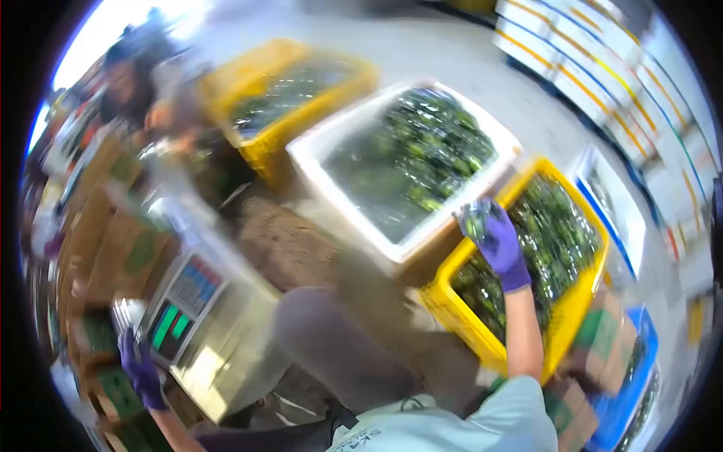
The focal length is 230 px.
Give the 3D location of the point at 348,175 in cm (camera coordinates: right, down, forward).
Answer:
(-8.7, -17.2, 70.5)

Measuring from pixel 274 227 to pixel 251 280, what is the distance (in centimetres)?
18.3

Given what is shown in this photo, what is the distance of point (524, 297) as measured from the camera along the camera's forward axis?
0.341 meters

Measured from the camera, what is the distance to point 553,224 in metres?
0.610

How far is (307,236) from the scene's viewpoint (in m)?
0.551

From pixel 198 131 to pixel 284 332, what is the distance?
79.7cm

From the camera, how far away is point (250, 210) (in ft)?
1.893

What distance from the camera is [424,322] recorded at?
70.1 centimetres

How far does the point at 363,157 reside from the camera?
0.698 m

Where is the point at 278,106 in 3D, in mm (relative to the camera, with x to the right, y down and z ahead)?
(-367, -468, 724)

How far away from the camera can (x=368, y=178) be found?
713mm

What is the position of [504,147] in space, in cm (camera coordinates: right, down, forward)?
(40.5, -26.3, 62.0)

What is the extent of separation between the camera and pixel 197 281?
1.190 ft

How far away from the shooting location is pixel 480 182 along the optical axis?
22.05 inches
